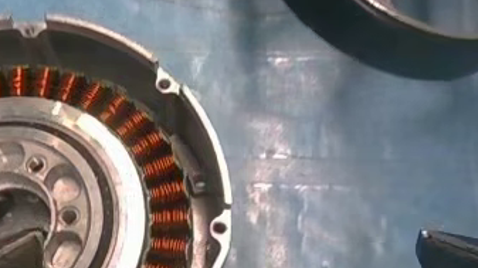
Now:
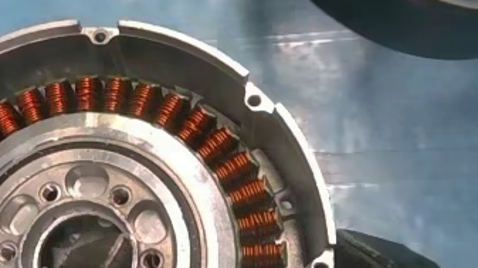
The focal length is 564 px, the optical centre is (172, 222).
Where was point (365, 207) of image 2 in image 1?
[336, 206]
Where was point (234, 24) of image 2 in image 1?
[227, 39]
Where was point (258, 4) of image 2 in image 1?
[250, 23]
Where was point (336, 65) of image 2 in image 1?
[317, 80]
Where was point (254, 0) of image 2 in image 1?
[247, 19]
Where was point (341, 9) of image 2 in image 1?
[324, 24]
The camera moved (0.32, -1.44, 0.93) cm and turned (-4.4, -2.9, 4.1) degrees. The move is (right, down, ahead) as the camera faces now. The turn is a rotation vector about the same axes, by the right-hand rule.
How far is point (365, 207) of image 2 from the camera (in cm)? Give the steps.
Same point in image 1: (336, 206)
Lens distortion: small
Corrected for the turn = (336, 206) rotated by (4.4, 2.9, -4.1) degrees = (365, 149)
Parallax in y = 149 - 207 = -58 px
Pixels from centre = 149 - 222 = -73 px
Depth = (focal length · move down - pixels from centre · move ahead) / parallax = (564 · (-1.44) - (-73) · 0.93) / (-58) = (-812.16 - (-67.89)) / (-58) = -744.27 / (-58) = 12.8 cm
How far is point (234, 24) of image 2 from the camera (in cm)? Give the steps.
Same point in image 1: (227, 39)
Lens distortion: small
Corrected for the turn = (227, 39) rotated by (4.4, 2.9, -4.1) degrees = (243, -16)
Parallax in y = -16 - 24 = -40 px
Pixels from centre = -16 - 222 = -238 px
Depth = (focal length · move down - pixels from centre · move ahead) / parallax = (564 · (-1.44) - (-238) · 0.93) / (-40) = (-812.16 - (-221.34)) / (-40) = -590.82 / (-40) = 14.8 cm
